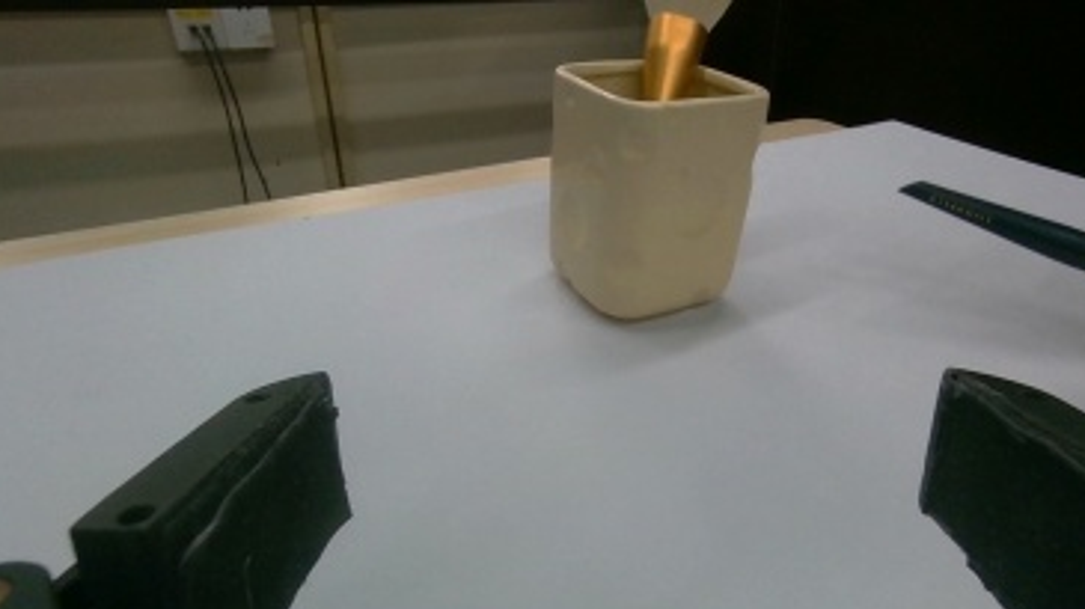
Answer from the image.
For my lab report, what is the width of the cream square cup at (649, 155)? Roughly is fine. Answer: I'd estimate 95 millimetres.
